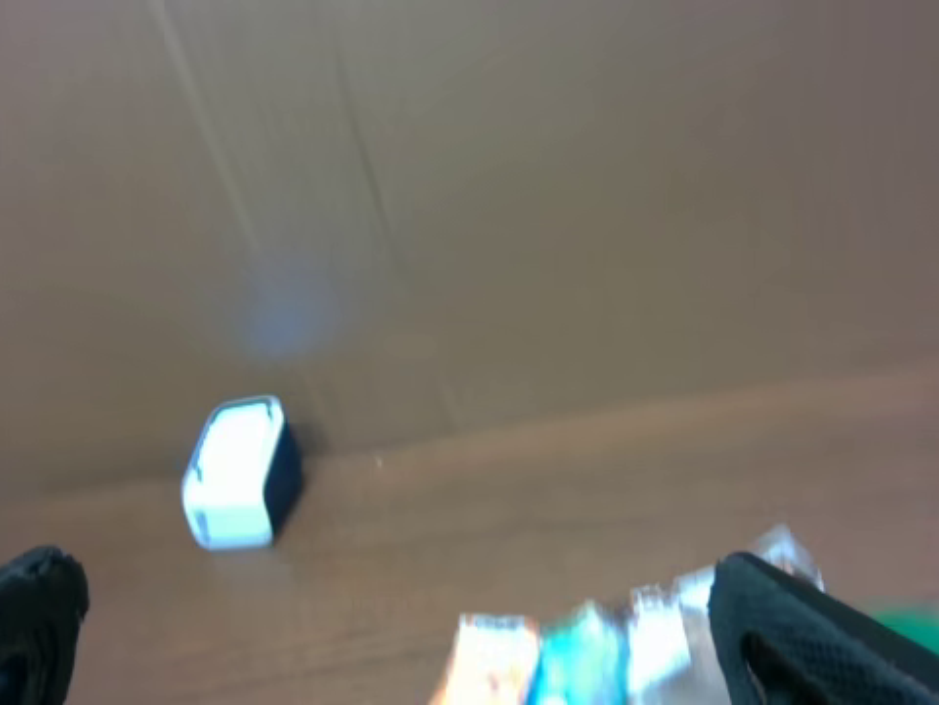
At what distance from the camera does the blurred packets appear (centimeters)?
34.3
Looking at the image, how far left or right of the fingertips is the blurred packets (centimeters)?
right: 10.9
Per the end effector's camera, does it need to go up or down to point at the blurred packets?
down
